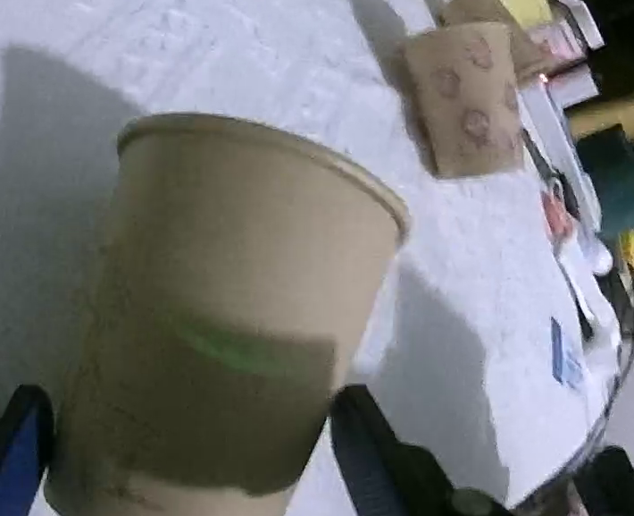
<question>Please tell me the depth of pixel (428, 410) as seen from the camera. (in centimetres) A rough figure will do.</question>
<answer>27 cm</answer>
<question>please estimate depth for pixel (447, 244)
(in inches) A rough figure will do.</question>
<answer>13 in</answer>
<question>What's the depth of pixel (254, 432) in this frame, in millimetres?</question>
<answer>95 mm</answer>
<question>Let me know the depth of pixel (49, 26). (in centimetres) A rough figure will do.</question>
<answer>15 cm</answer>
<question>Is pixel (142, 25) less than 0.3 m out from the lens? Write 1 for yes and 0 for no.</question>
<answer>1</answer>
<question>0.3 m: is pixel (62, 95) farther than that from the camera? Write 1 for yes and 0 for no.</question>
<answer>0</answer>
